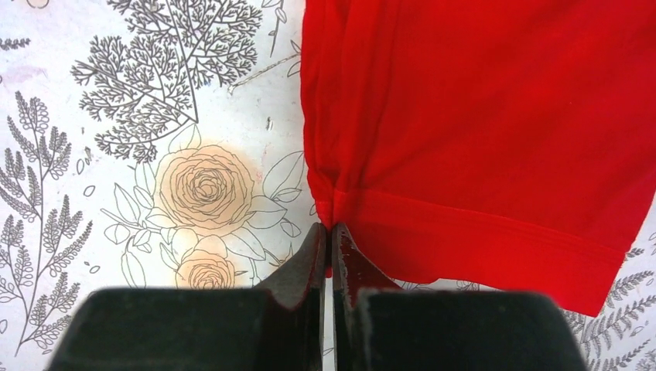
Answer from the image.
**Looking at this photo, what's the depth of the red hem at (464, 233)?**
159 millimetres

**Looking at this photo, what's the depth of the spot at (35, 71)?**
124 millimetres

**Looking at this photo, what's the depth of the spot at (39, 334)?**
144 millimetres

**Looking at this photo, what's the depth of the spot at (244, 37)?**
134 millimetres

**Looking at this photo, what's the depth of the spot at (356, 128)?**
140 millimetres

**Looking at this photo, what's the depth of the spot at (447, 53)?**
141 millimetres

**depth of the spot at (376, 199)**
150 millimetres

